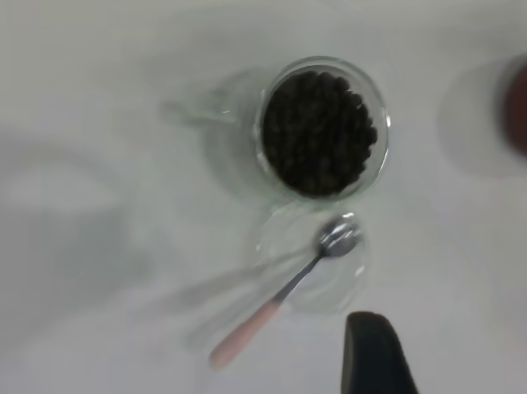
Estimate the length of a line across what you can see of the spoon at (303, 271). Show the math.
Real span ≈ 14.6 cm
Edge pixels: (211, 364), (355, 220)
Span in the image = √((355 − 211)² + (364 − 220)²) = 204 px
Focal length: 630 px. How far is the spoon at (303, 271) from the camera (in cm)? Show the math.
Distance = focal length × real span / span in the image = 630 × 14.6 / 204 = 45.1 cm
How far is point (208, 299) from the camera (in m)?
0.439
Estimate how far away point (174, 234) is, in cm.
43.1
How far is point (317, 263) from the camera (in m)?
0.458
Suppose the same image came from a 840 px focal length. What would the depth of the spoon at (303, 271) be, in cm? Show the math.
Distance = focal length × real span / span in the image = 840 × 14.6 / 204 = 60.1 cm
